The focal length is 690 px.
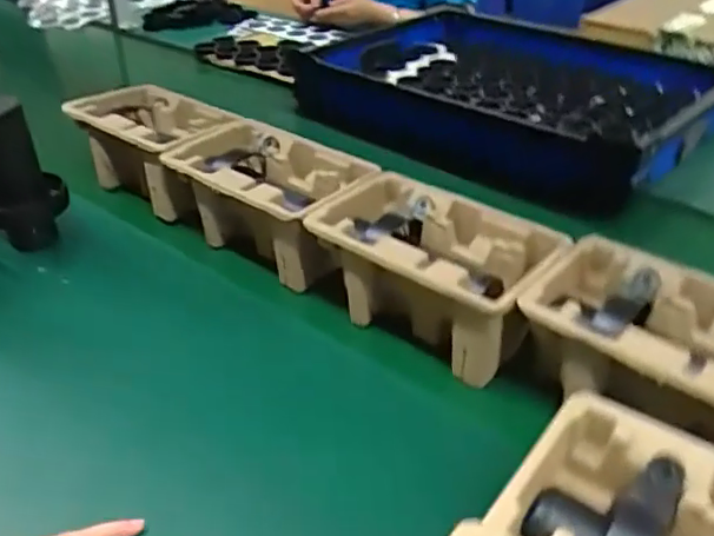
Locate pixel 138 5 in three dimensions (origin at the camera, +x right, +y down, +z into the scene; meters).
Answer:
(-0.496, -0.597, 1.545)

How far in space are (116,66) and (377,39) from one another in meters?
0.551

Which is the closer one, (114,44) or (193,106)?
(193,106)

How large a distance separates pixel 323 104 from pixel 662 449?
80.6cm

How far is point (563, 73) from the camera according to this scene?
51.37 inches

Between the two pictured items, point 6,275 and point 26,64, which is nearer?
point 6,275

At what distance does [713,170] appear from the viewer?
103.3cm

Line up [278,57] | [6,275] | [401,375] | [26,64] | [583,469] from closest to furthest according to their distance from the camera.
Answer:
[583,469] < [401,375] < [6,275] < [278,57] < [26,64]

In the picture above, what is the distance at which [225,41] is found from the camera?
1377 millimetres

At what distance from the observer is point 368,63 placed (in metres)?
1.311

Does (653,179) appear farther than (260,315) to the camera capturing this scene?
Yes

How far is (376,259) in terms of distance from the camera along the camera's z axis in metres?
0.626

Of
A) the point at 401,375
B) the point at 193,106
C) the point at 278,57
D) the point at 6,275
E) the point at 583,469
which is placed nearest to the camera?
the point at 583,469

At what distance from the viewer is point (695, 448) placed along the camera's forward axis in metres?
0.438

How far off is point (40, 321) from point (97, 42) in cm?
90.0

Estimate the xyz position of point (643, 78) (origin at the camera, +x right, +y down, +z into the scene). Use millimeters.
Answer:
(513, -340, 1243)

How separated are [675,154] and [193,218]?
643 mm

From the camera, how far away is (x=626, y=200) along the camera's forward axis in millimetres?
927

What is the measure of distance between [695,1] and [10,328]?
1.912 meters

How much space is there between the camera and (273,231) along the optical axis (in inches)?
28.09

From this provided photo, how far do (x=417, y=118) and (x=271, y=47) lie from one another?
414 mm

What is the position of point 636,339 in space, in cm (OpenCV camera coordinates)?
(21.5, 5.5, 53.8)

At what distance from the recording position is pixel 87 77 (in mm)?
1463
